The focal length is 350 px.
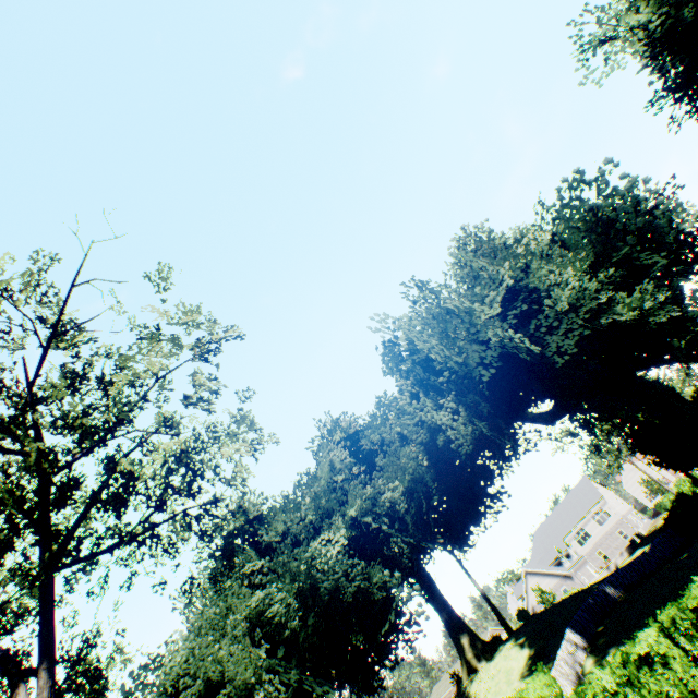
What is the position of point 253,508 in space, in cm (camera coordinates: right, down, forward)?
(-898, 1504, 3284)

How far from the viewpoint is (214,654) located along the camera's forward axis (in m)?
24.0

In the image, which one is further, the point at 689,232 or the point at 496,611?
the point at 496,611

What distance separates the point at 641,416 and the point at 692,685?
70.6ft

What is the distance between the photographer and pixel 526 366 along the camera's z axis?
19.0 metres

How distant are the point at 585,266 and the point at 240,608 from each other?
33619 millimetres

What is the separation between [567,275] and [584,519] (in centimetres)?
6212

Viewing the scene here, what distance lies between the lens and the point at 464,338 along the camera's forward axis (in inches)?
821

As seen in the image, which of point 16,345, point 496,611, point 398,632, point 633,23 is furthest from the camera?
point 496,611

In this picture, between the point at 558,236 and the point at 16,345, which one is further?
the point at 558,236

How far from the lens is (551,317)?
52.0 ft

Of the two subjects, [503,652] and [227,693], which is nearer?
[227,693]

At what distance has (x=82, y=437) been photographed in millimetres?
12617

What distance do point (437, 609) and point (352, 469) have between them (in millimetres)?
16779

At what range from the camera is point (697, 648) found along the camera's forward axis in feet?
32.4

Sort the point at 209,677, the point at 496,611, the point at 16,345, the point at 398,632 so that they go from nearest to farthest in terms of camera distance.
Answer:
the point at 16,345
the point at 209,677
the point at 398,632
the point at 496,611

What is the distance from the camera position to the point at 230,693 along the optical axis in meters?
21.7

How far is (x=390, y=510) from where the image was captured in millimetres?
39156

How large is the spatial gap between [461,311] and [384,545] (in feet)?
78.0

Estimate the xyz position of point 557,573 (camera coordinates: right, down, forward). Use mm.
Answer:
(32428, 34799, 54188)

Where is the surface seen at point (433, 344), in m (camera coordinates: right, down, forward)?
(4.16, -0.24, 17.16)

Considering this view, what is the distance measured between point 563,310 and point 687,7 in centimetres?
1659

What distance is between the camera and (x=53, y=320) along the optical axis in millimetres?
13430
